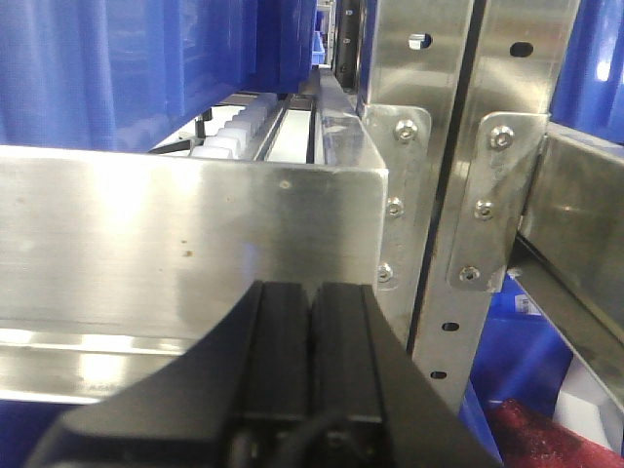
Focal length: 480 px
Question: Depth of the surface at [65, 206] from the viewer?
1. 6.4 in
2. 13.1 in
Answer: 1. 6.4 in

Question: Can you tell if the surface at [379, 143] is closer to the camera than the surface at [360, 226]?
1. Yes
2. No
Answer: 2. No

Question: Say the depth of the surface at [292, 183].
1. 10.7 in
2. 3.2 in
3. 5.8 in
Answer: 3. 5.8 in

